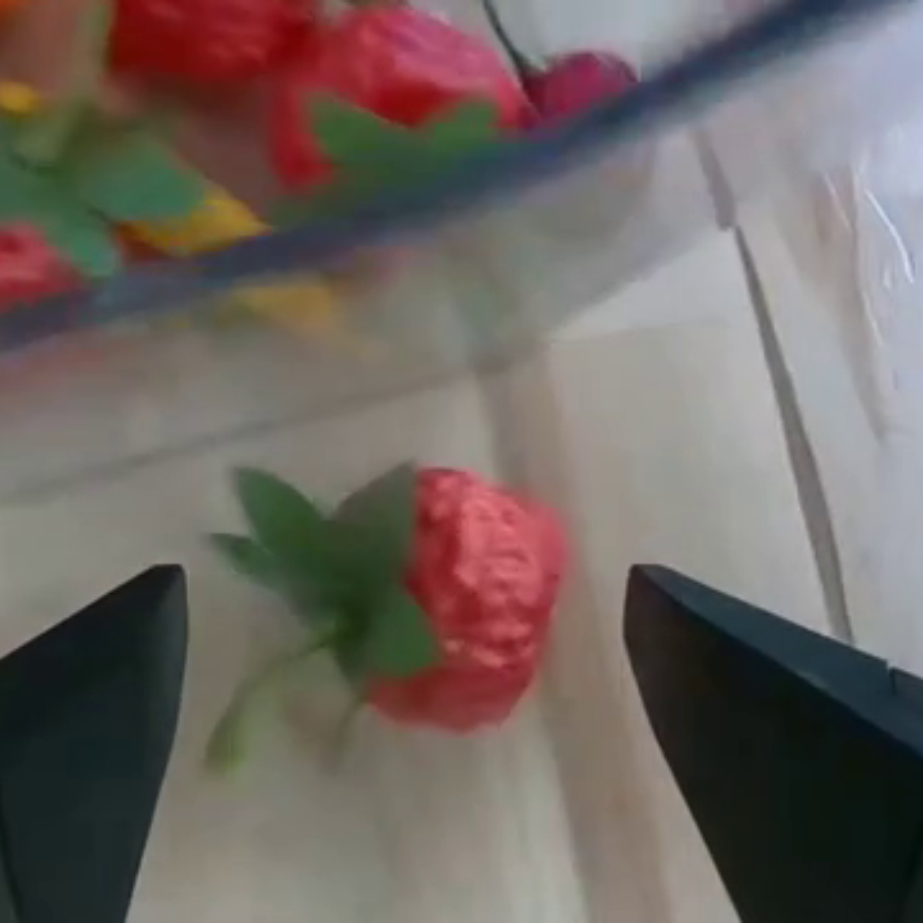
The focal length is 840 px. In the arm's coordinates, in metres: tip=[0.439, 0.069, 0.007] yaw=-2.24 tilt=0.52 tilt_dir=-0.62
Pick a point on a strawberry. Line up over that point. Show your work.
Strawberry: at (390, 60)
Where the gripper would land: (429, 599)
Error right in the image ≈ -0.005 m
Error up in the image ≈ 0.062 m
Image right, in the arm's axes = (cos(yaw), sin(yaw)) = (cos(-2.24), sin(-2.24)) = (-0.620, -0.784)
Image up, in the arm's axes = (-sin(yaw), cos(yaw)) = (0.784, -0.620)
Move = error right × image right + error up × image up = -0.005 × (-0.620, -0.784) + 0.062 × (0.784, -0.620) = (0.052, -0.035) m
Goal = tip + move = (0.439, 0.069) + (0.052, -0.035) = (0.491, 0.034) m
Length of the move = √(0.052² + (-0.035)²) = 0.063 m
Lined up before the move (within 0.02 m)? 0.063 ≥ 0.02, so no
